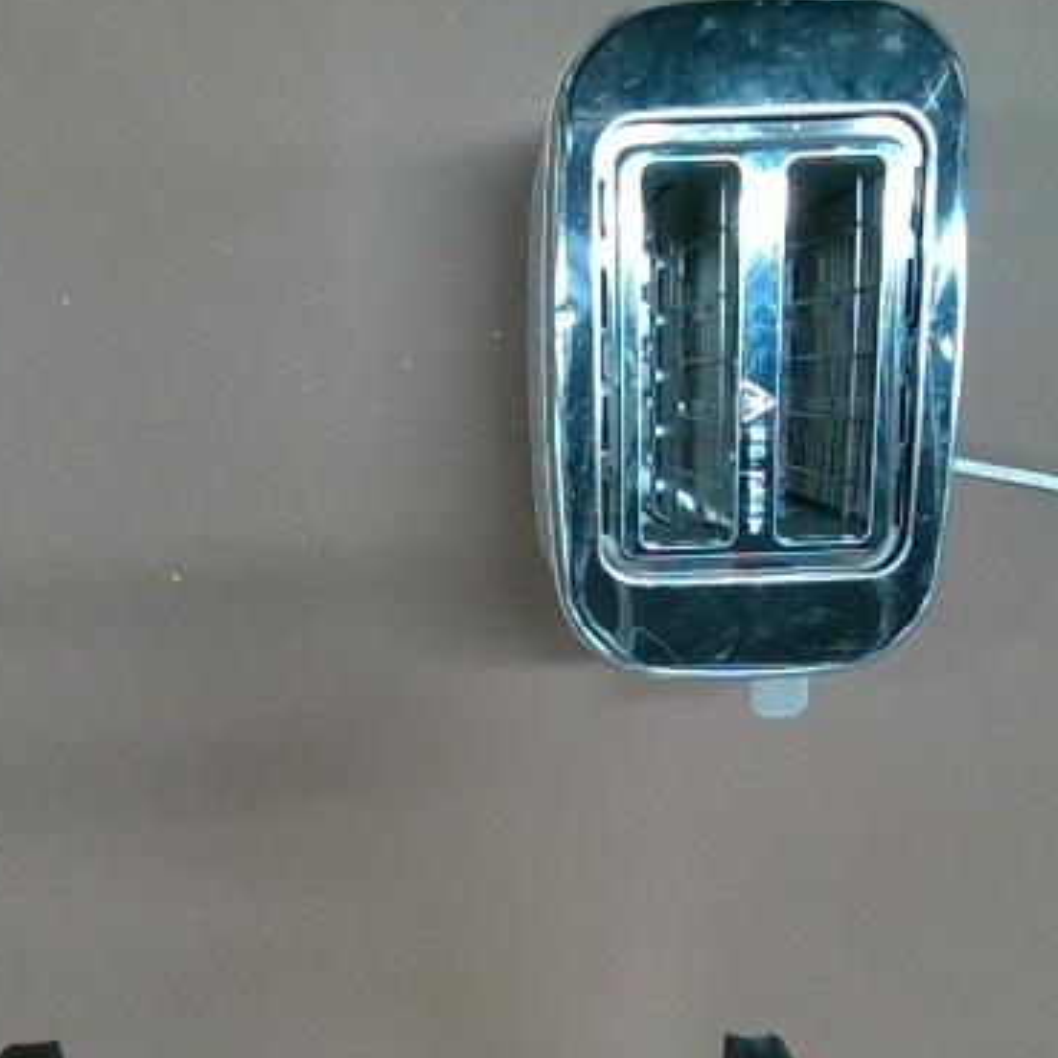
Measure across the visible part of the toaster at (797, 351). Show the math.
Real size ≈ 15.9 cm
Endpoints: (533, 361), (964, 345)
Apparent size = √((964 − 533)² + (361 − 345)²) = 431 px
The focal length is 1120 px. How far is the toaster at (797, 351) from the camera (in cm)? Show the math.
Depth = focal length × real size / apparent size = 1120 × 15.9 / 431 = 41.3 cm
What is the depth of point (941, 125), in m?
0.390
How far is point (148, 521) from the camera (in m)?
0.603
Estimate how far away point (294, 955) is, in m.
0.663
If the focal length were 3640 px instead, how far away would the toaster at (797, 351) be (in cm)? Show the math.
Depth = focal length × real size / apparent size = 3640 × 15.9 / 431 = 134.3 cm
